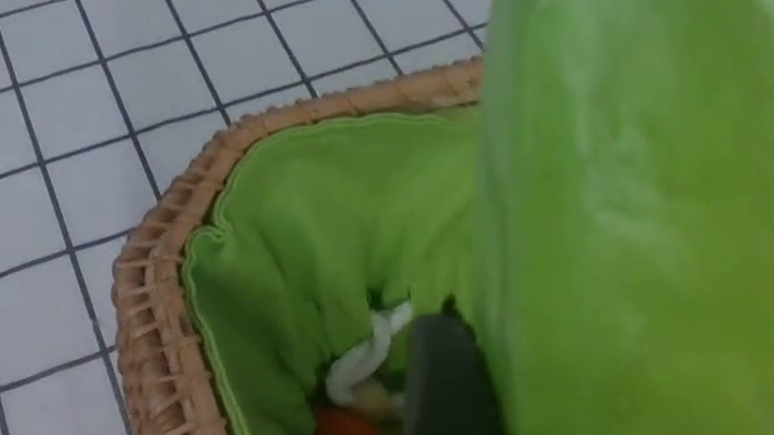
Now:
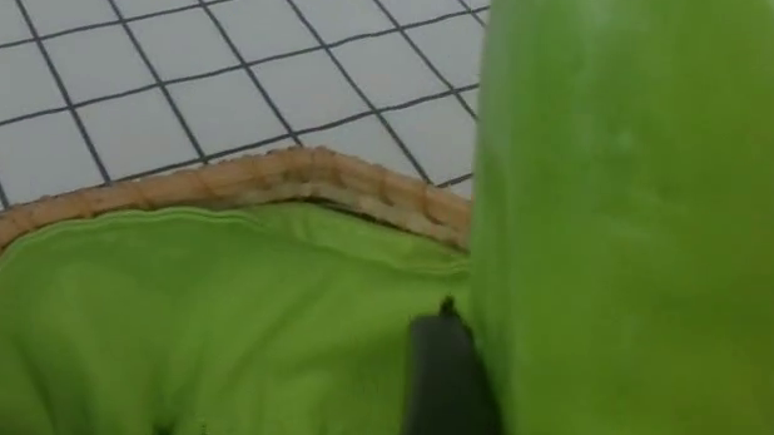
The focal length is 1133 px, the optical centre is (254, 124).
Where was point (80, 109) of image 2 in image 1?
[274, 14]
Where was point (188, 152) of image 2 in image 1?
[373, 49]
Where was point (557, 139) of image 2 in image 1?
moved
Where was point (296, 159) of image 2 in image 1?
[479, 70]
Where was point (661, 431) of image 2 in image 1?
moved
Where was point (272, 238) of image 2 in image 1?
[461, 136]
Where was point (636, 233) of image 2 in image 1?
moved
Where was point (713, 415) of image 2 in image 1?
moved
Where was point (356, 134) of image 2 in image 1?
hidden
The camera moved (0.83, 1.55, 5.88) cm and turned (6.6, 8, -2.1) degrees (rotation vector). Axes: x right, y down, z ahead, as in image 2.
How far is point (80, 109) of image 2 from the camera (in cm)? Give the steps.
Match in image 1: (274, 14)
Lens distortion: small
Without the rotation = (274, 14) rotated by (-6.6, -8, 2.1) degrees = (117, 143)
Parallax in x = 117 - 80 = 37 px
Pixels from centre = 117 - 254 = -137 px
Depth = (focal length * move right - pixels from centre * move ahead) / parallax = (1133 * 0.83 - (-137) * 5.88) / 37 = (940.39 - (-805.56)) / 37 = 1745.95 / 37 = 47.2 cm
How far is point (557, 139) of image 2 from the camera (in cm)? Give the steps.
Match in image 1: it moved, so can't triangulate
Depth by eye ~ 9.3 cm
